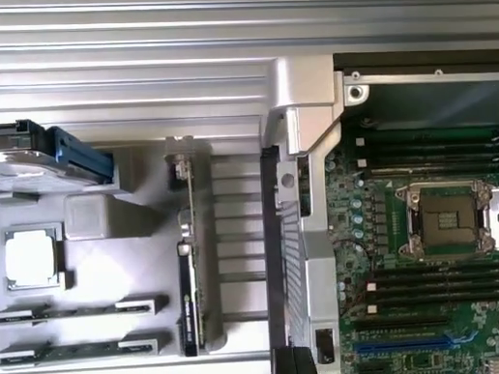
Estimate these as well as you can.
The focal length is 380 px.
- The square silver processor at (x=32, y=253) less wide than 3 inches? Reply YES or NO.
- YES.
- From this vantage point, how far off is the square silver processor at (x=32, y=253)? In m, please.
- 0.356 metres.
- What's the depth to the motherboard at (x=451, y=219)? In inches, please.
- 14.6 inches.
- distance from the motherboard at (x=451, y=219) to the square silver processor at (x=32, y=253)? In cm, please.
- 40.3 centimetres.
